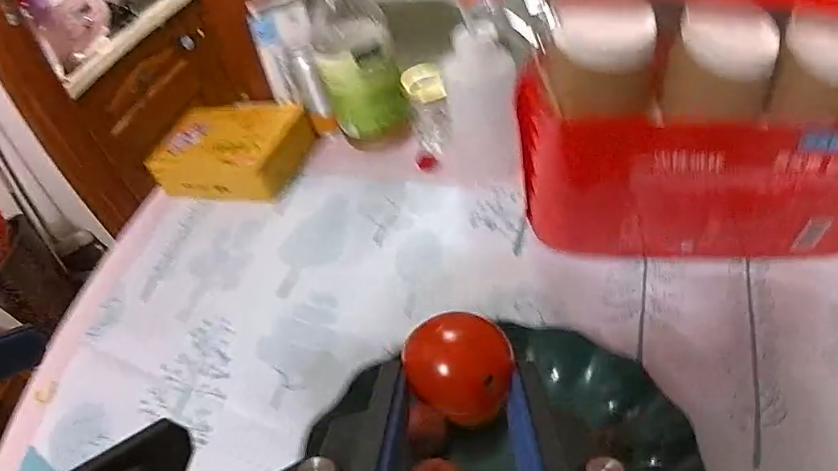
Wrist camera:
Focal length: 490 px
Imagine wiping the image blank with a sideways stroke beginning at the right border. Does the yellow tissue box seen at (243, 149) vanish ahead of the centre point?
No
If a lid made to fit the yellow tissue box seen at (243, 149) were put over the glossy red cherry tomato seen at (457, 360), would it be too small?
No
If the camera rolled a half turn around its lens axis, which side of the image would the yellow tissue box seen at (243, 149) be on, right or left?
Right
